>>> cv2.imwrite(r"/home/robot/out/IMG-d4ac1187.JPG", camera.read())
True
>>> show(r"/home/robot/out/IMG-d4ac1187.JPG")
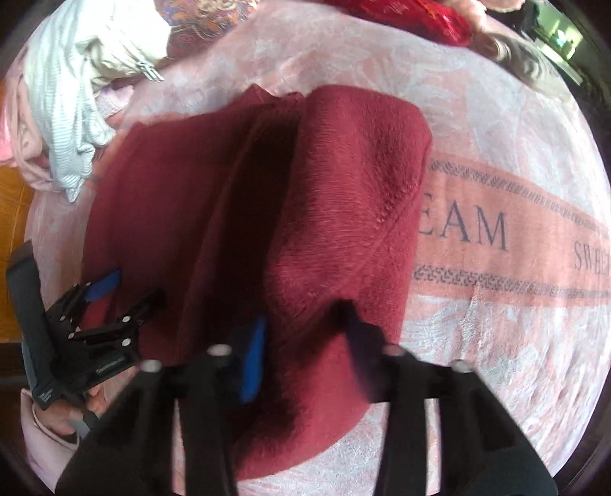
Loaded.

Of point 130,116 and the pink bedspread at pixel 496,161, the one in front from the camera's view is the pink bedspread at pixel 496,161.
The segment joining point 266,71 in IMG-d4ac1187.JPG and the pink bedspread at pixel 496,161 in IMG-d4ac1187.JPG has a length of 311 millimeters.
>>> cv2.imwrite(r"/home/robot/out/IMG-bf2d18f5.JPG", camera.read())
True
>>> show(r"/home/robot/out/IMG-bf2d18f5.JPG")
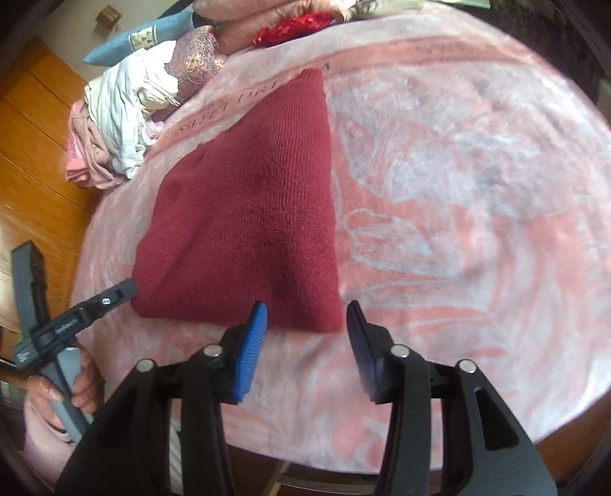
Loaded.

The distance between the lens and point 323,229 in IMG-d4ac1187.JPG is 125 millimeters.
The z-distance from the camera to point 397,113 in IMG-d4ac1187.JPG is 140 millimeters.
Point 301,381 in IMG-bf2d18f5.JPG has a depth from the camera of 174 millimeters.
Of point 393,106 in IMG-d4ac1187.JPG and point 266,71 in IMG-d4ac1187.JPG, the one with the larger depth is point 266,71 in IMG-d4ac1187.JPG.
